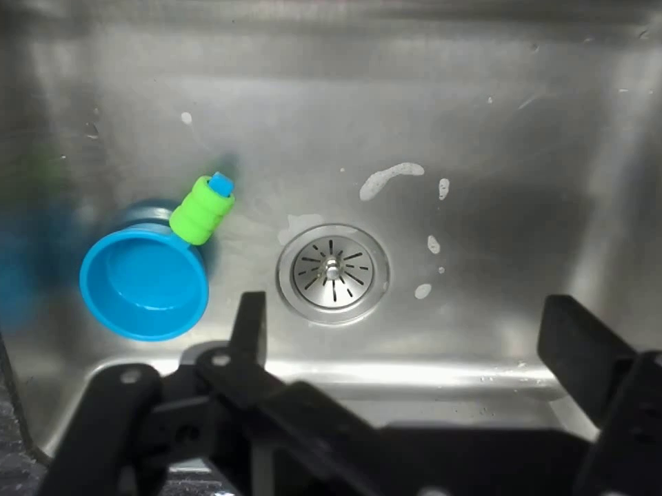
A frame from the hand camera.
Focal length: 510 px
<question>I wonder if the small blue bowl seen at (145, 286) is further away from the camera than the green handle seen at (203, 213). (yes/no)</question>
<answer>yes</answer>
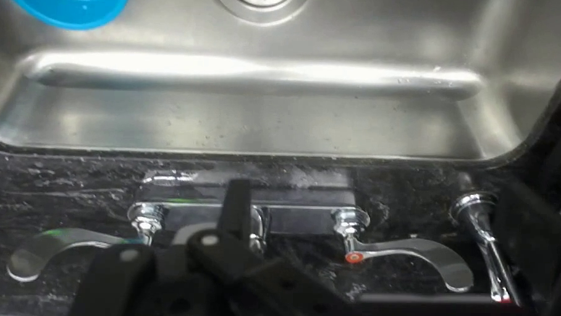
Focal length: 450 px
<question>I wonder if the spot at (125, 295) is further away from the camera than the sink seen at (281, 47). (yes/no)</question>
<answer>no</answer>
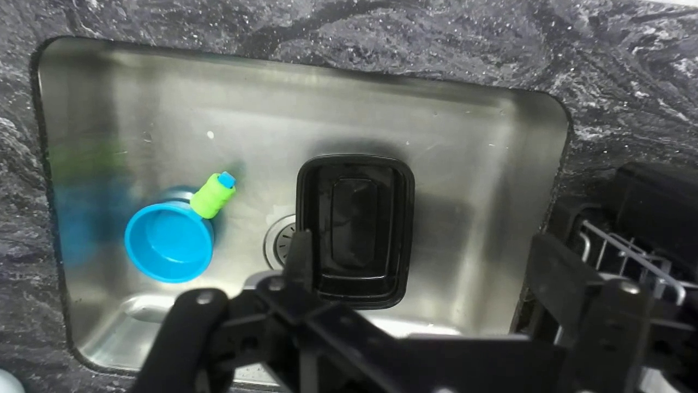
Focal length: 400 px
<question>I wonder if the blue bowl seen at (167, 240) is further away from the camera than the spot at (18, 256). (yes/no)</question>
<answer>yes</answer>
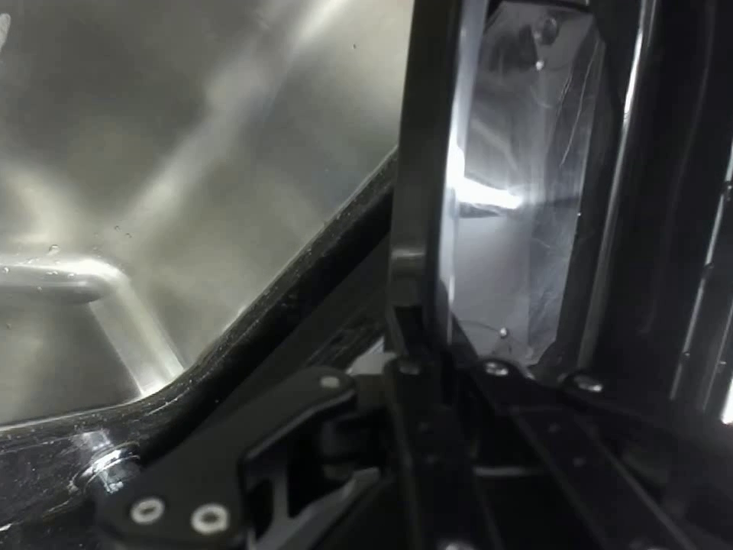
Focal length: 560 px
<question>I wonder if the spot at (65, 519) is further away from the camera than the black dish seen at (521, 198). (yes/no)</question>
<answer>yes</answer>
